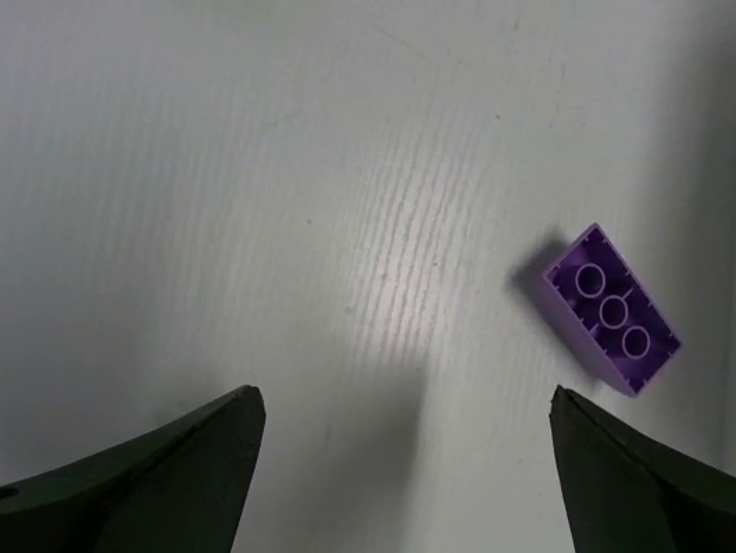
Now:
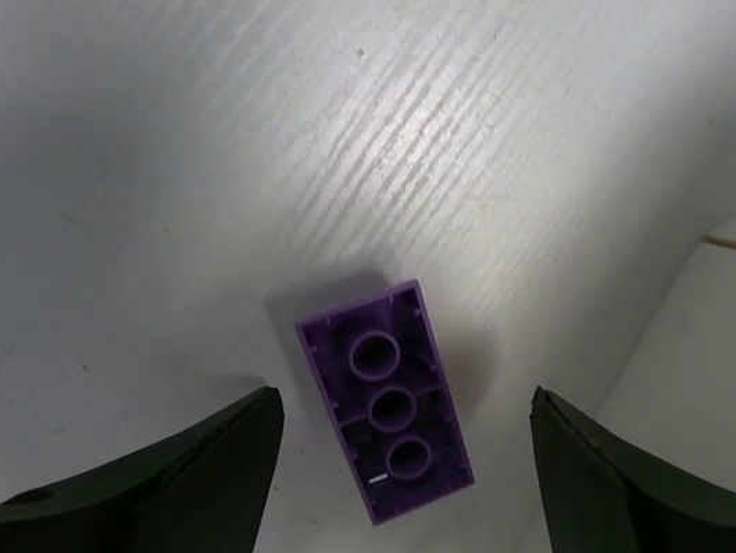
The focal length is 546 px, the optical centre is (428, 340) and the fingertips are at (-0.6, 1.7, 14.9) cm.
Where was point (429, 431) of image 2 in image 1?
[642, 319]
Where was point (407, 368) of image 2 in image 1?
[611, 282]
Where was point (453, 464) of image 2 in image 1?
[665, 337]
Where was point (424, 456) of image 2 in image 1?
[644, 338]
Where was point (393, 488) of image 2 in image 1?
[634, 367]
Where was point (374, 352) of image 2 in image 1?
[588, 278]
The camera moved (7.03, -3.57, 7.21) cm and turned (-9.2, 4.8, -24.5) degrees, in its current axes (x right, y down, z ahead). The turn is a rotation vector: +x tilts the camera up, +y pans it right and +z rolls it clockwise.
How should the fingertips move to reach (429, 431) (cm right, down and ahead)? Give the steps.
Same point in image 1: (642, 319)
Lens distortion: small
Corrected for the turn = (642, 319) rotated by (9.2, -4.8, 24.5) degrees = (601, 314)
Disparity in x = 601 − 429 = 172 px
Pixels from centre = 601 − 428 = 173 px
Depth = (focal length × move right − pixels from centre × move ahead) ÷ disparity = (546 × 7.03 − 173 × 7.21) ÷ 172 = (3838.38 − 1247.33) ÷ 172 = 2591.05 ÷ 172 = 15.1 cm
Right of the camera = (x − centre x) × depth ÷ focal length = (429 − 428) × 15.1 ÷ 546 = 0.0 cm
Down from the camera = (y − centre y) × depth ÷ focal length = (431 − 340) × 15.1 ÷ 546 = 2.5 cm
From the fingertips = (right, down, depth) − fingertips = (0.0, 2.5, 15.1) − (-0.6, 1.7, 14.9) = (0.6, 0.8, 0.2) cm
Between the fingers? yes
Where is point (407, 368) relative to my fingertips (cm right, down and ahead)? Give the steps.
Same point in image 1: (611, 282)
Lens distortion: small
Corrected for the turn = (611, 282) rotated by (9.2, -4.8, 24.5) degrees = (591, 269)
Disparity in x = 591 − 407 = 184 px
Pixels from centre = 591 − 428 = 163 px
Depth = (focal length × move right − pixels from centre × move ahead) ÷ disparity = (546 × 7.03 − 163 × 7.21) ÷ 184 = (3838.38 − 1175.23) ÷ 184 = 2663.15 ÷ 184 = 14.5 cm
Right of the camera = (x − centre x) × depth ÷ focal length = (407 − 428) × 14.5 ÷ 546 = -0.6 cm
Down from the camera = (y − centre y) × depth ÷ focal length = (368 − 340) × 14.5 ÷ 546 = 0.7 cm
From the fingertips = (right, down, depth) − fingertips = (-0.6, 0.7, 14.5) − (-0.6, 1.7, 14.9) = (0.0, -1.0, -0.4) cm
Between the fingers? yes
